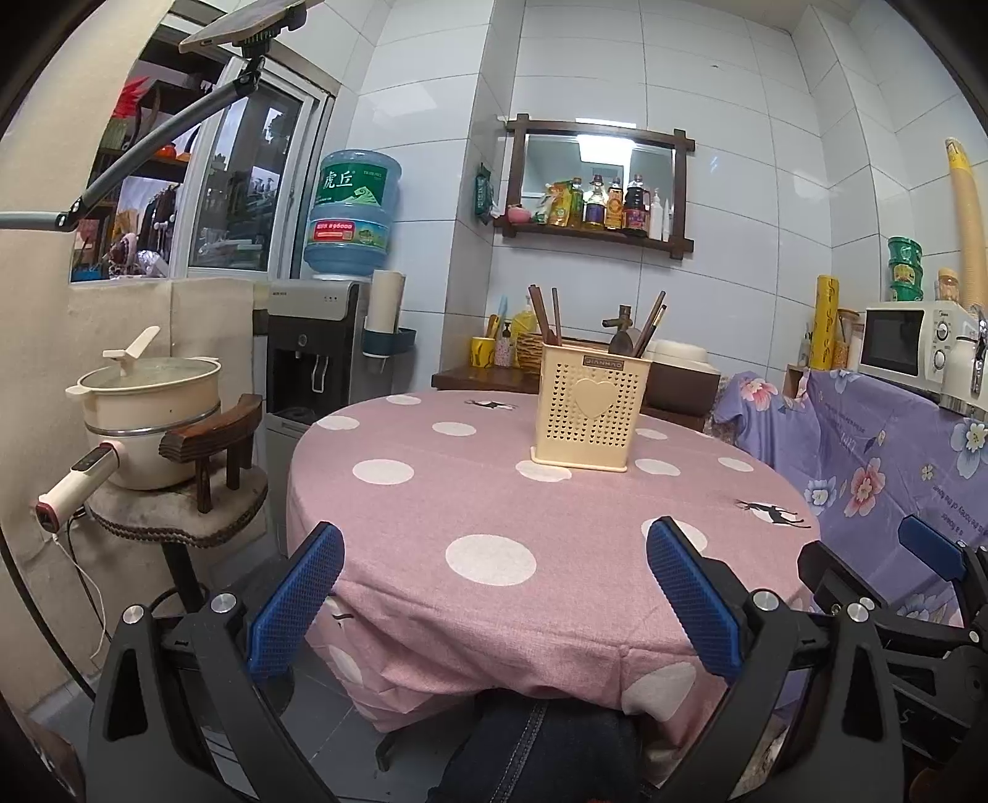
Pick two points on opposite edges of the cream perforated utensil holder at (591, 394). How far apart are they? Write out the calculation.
True span ≈ 13.3 cm
Edges: (538, 402), (638, 415)
Apparent span = sqrt((638 - 538)^2 + (415 - 402)^2) = 101 px
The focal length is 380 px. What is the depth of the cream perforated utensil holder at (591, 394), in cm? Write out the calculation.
Distance from the camera = focal length * true span / apparent span = 380 * 13.3 / 101 = 50.0 cm
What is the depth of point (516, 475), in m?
0.447
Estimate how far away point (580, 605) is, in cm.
23.3
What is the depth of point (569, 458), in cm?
49.2
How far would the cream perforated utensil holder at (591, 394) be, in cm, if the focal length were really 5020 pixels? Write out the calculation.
Distance from the camera = focal length * true span / apparent span = 5020 * 13.3 / 101 = 661.0 cm
